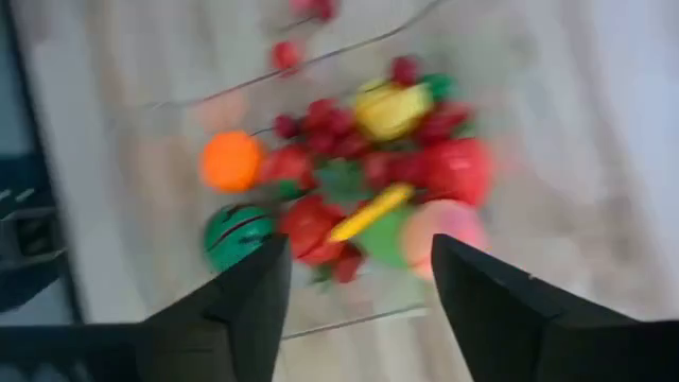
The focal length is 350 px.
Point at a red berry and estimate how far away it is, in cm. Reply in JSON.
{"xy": [404, 65], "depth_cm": 23.6}
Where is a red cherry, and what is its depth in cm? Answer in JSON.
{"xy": [286, 52], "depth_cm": 28.7}
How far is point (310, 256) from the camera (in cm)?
25.3
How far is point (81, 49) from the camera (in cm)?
33.2
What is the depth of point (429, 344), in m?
0.29
